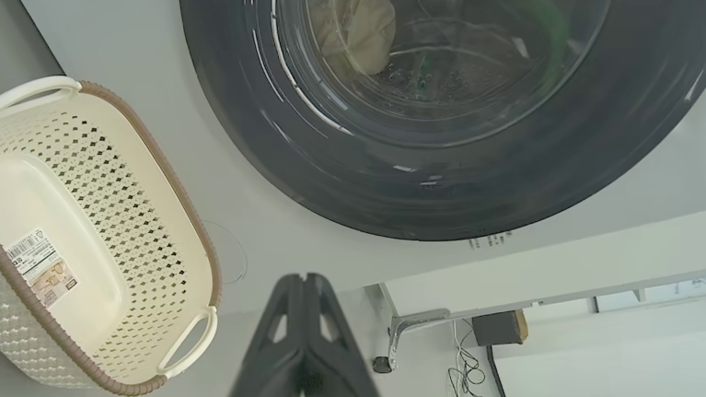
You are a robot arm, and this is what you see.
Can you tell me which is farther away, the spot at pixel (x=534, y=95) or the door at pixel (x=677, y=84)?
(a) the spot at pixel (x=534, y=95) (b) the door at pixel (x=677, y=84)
a

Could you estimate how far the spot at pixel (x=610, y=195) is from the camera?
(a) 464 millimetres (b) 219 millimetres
a

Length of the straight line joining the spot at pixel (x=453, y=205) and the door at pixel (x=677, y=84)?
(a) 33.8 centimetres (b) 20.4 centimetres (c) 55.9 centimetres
b

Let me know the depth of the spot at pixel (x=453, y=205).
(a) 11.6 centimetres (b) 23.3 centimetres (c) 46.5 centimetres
c

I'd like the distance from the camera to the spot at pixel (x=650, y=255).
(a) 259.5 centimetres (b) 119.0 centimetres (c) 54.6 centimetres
b

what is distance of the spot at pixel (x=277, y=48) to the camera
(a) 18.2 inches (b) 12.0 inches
a

